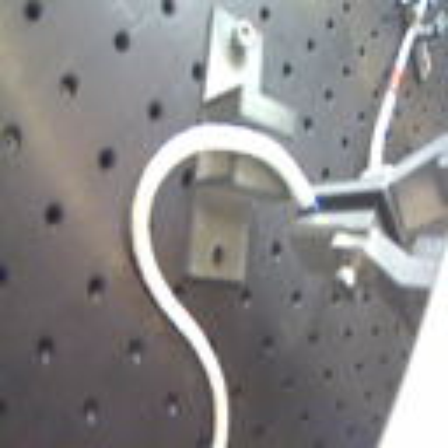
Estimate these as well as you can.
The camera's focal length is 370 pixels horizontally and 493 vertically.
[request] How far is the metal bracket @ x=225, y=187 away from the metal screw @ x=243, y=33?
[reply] approx. 5.8 centimetres
